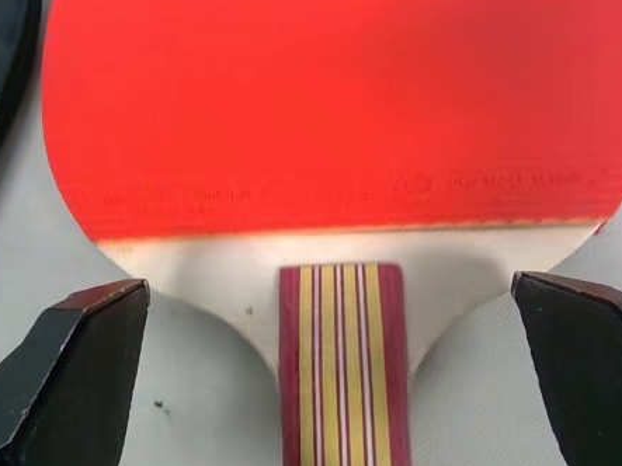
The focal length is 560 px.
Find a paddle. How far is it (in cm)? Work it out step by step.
Pixel: (223, 129)
Edge pixels: (89, 235), (587, 235)
Apparent size = 587 − 89 = 498 px
Physical size ≈ 10.4 cm
Distance = focal length × physical size ÷ apparent size = 560 × 10.4 ÷ 498 = 11.7 cm
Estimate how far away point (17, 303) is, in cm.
13.8
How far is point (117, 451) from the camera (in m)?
0.08
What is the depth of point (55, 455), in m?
0.06
